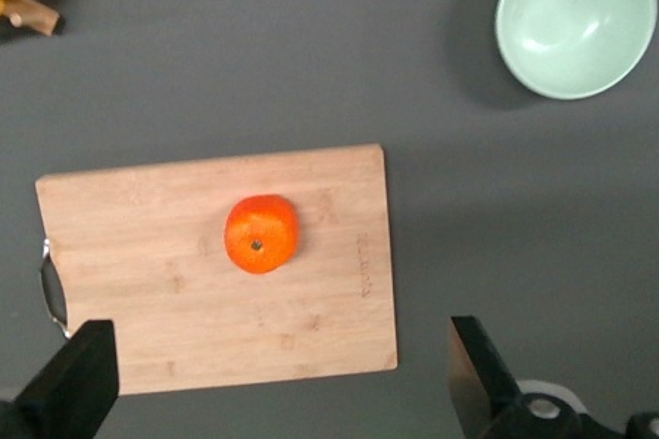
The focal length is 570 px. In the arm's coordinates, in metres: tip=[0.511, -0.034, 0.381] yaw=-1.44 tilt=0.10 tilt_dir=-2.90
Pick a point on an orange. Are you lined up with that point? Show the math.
Orange: pixel (262, 228)
Going straight down, the gripper lands at: (305, 127)
Gap right in the image ≈ -0.037 m
Gap up in the image ≈ -0.077 m
Image right, in the arm's axes = (cos(yaw), sin(yaw)) = (cos(-1.44), sin(-1.44)) = (0.130, -0.991)
Image up, in the arm's axes = (-sin(yaw), cos(yaw)) = (0.991, 0.130)
Move = gap right * image right + gap up * image up = -0.037 * (0.130, -0.991) + (-0.077) * (0.991, 0.130) = (-0.081, 0.027) m
Target = tip + move = (0.511, -0.034) + (-0.081, 0.027) = (0.430, -0.007) m
Distance to move = sqrt((-0.081)^2 + 0.027^2) = 0.085 m
Lined up (within 0.02 m)? 0.085 >= 0.02, so no
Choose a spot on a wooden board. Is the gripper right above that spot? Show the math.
Wooden board: pixel (134, 232)
Going straight down, the gripper lands at: (305, 127)
Gap right in the image ≈ -0.168 m
Gap up in the image ≈ -0.099 m
Image right, in the arm's axes = (cos(yaw), sin(yaw)) = (cos(-1.44), sin(-1.44)) = (0.130, -0.991)
Image up, in the arm's axes = (-sin(yaw), cos(yaw)) = (0.991, 0.130)
Move = gap right * image right + gap up * image up = -0.168 * (0.130, -0.991) + (-0.099) * (0.991, 0.130) = (-0.120, 0.154) m
Target = tip + move = (0.511, -0.034) + (-0.120, 0.154) = (0.391, 0.120) m
Distance to move = sqrt((-0.120)^2 + 0.154^2) = 0.195 m
Lined up (within 0.02 m)? 0.195 >= 0.02, so no
